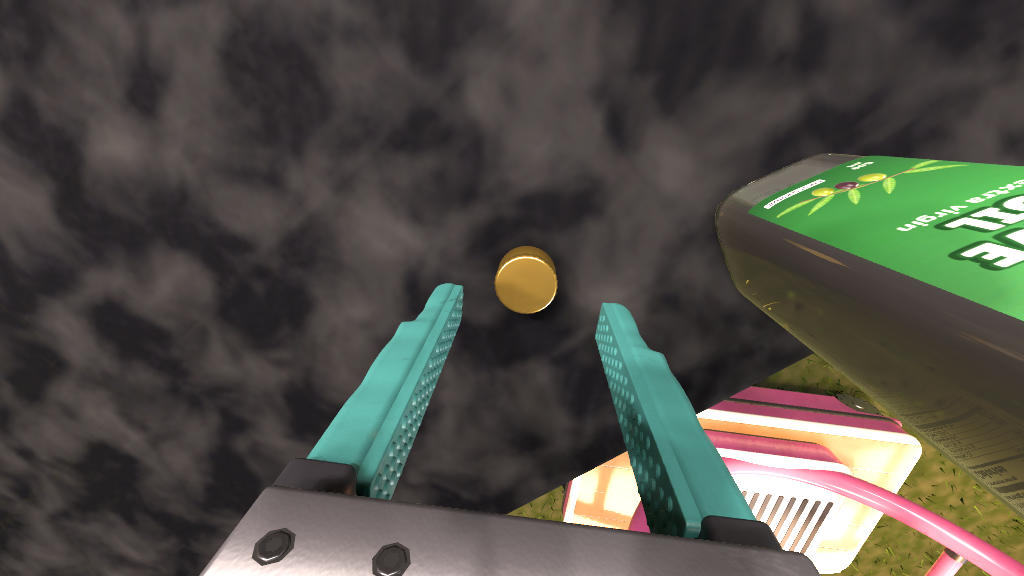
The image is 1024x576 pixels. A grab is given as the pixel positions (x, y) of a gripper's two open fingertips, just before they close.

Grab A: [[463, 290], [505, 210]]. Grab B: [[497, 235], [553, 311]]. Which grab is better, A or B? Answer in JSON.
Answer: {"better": "B", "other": "slips"}

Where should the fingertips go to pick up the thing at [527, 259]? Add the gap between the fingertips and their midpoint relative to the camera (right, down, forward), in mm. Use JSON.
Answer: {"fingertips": [[476, 269], [575, 277]], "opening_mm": 53, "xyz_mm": [7, -8, 209]}

